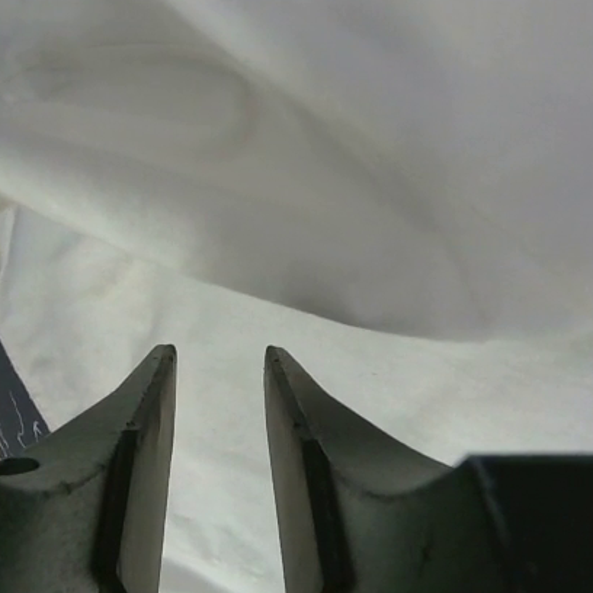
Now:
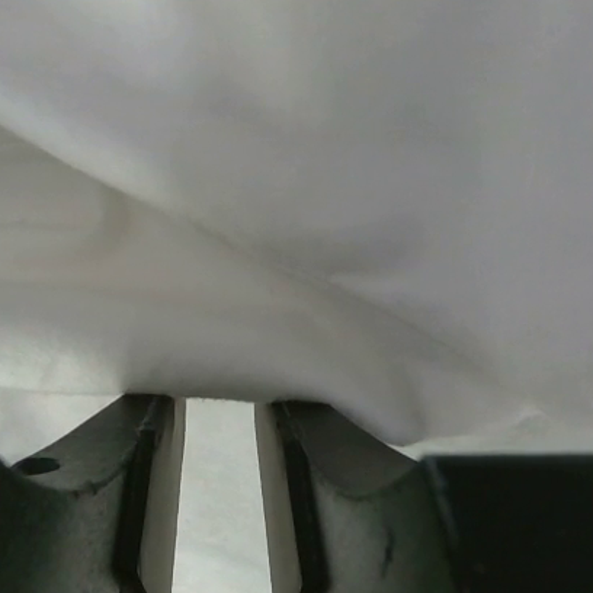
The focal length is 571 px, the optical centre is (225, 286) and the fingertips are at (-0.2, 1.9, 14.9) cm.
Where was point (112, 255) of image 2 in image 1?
[237, 154]
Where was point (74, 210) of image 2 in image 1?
[208, 110]
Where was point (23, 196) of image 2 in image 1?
[151, 94]
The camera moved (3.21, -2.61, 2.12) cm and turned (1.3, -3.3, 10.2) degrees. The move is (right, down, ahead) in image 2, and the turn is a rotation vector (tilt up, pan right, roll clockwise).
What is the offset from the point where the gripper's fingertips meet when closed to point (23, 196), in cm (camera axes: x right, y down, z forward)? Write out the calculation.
In image 1: (151, 94)
Lens distortion: small
With the camera's turn undone = (151, 94) rotated by (-1.3, 3.3, -10.2) degrees = (153, 123)
Shift in x = 153 - 23 = 130 px
Pixels from centre = 153 - 225 = -72 px
Depth = (focal length * move right - pixels from centre * move ahead) / shift = (571 * 3.21 - (-72) * 2.12) / 130 = (1832.91 - (-152.64)) / 130 = 1985.55 / 130 = 15.3 cm
Right of the camera = (x - centre x) * depth / focal length = (23 - 225) * 15.3 / 571 = -5.4 cm
Down from the camera = (y - centre y) * depth / focal length = (196 - 286) * 15.3 / 571 = -2.4 cm
From the fingertips = (right, down, depth) - fingertips = (-5.4, -2.4, 15.3) - (-0.2, 1.9, 14.9) = (-5.2, -4.3, 0.4) cm
Between the fingers? no
